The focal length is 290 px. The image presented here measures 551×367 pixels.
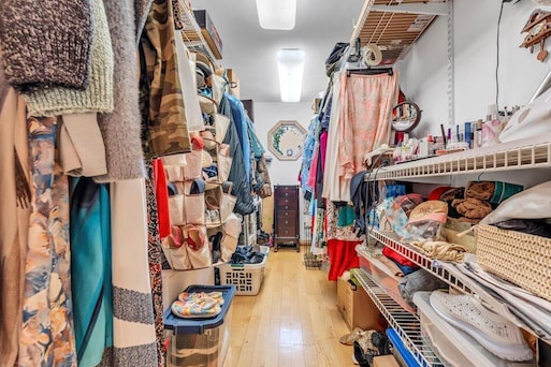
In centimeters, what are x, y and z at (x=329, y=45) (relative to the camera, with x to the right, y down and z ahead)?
(55, -140, 301)

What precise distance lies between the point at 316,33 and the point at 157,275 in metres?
2.68

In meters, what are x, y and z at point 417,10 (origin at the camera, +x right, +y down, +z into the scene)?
(0.70, -0.85, 1.45)

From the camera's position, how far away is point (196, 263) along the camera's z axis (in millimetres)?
1600

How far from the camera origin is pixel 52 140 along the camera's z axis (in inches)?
16.0

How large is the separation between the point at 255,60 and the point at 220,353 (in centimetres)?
298

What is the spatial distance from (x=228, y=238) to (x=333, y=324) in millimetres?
959

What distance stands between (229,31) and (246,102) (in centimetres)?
146

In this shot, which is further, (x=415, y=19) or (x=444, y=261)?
(x=415, y=19)

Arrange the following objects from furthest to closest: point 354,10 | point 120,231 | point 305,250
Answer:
point 305,250 → point 354,10 → point 120,231

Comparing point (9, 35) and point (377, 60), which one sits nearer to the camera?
point (9, 35)

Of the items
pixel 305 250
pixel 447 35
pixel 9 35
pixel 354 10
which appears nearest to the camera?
pixel 9 35

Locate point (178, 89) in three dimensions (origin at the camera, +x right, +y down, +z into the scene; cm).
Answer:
(-19, -19, 60)

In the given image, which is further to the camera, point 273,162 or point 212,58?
point 273,162

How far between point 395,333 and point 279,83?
3440 millimetres

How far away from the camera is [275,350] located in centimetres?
174

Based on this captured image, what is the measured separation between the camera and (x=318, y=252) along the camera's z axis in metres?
2.37

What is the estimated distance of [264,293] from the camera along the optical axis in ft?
8.84

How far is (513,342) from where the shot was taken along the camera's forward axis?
637 mm

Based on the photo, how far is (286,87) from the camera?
3941mm

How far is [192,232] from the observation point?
1.57 metres

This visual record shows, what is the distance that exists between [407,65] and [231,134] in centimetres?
129

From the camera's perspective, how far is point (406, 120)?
1688 mm
